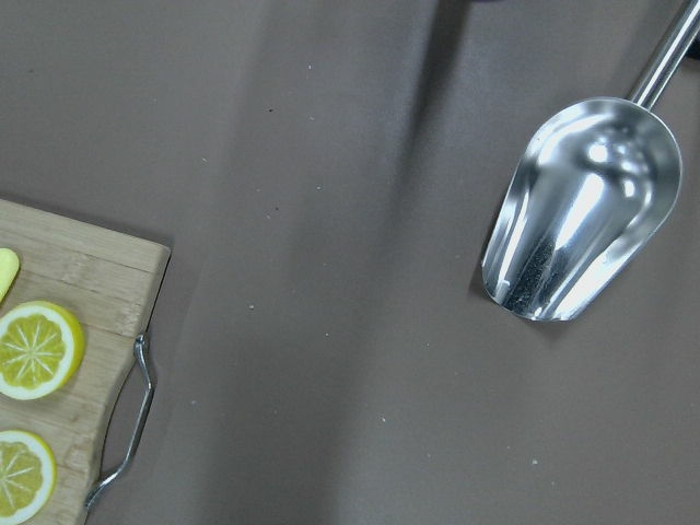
- how far away is the metal scoop at pixel column 581, row 213 from the camera in this shot
(a) 54.3 centimeters
(b) 90.2 centimeters
(c) 32.7 centimeters
- c
- From the camera's point of view, is the point at column 270, row 171 more than 59 centimeters away?
(a) No
(b) Yes
- a
- Compute the depth of the point at column 373, row 32 in camera coordinates.
(a) 74.8 centimeters
(b) 19.0 centimeters
(c) 37.7 centimeters
- c
- Tell me the distance from the viewpoint to the point at column 578, row 123.
(a) 32.3 centimeters
(b) 49.6 centimeters
- a
- How far apart, point to point, are the metal scoop at pixel column 581, row 213 and the point at column 578, row 123?
(a) 5.8 centimeters
(b) 11.3 centimeters
- a
- Looking at this photo, what's the depth of the point at column 466, row 248?
(a) 35.5 centimeters
(b) 64.8 centimeters
- a
